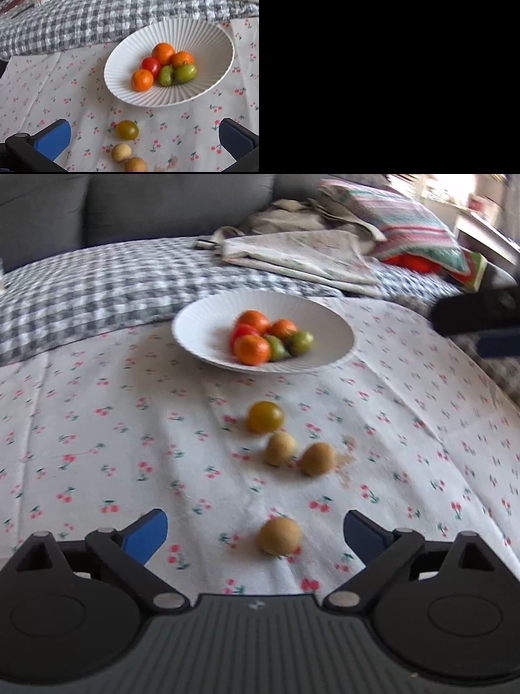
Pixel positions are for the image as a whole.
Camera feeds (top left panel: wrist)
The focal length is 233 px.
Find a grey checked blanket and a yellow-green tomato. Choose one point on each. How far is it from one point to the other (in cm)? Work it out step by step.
Grey checked blanket: pixel (98, 6), depth ≈ 55.6 cm
Yellow-green tomato: pixel (127, 130), depth ≈ 31.3 cm
Gap in the image plane ≈ 25.5 cm
Depth gap = 55.6 − 31.3 = 24.3 cm
Straight-line distance = √(gap in the image plane² + depth gap²) = √(25.5² + 24.3²) = 35.2 cm
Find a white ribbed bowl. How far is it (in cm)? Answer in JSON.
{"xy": [207, 37], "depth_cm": 40.0}
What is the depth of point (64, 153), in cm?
32.7
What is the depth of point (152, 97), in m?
0.337
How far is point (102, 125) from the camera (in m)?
0.352
